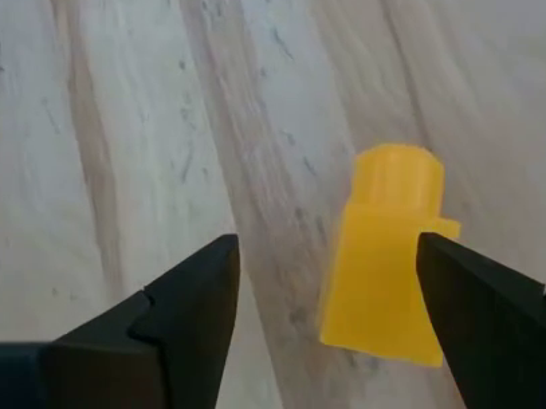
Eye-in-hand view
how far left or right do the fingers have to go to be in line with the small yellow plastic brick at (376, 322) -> For the small yellow plastic brick at (376, 322): 14mm to the right.
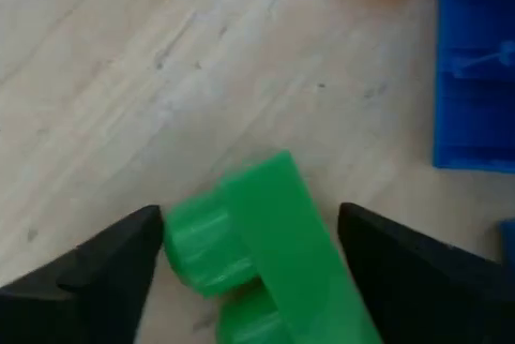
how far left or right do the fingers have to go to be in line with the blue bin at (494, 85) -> For the blue bin at (494, 85): 78mm to the right.
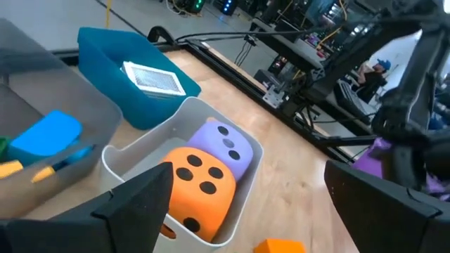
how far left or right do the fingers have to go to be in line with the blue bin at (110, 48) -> For the blue bin at (110, 48): 223mm to the left.
